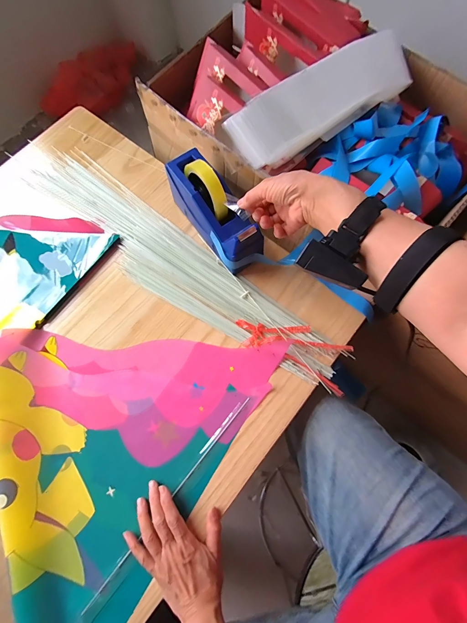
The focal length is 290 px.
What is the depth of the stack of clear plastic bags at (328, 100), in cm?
47.5
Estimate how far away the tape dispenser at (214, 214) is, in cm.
49.2
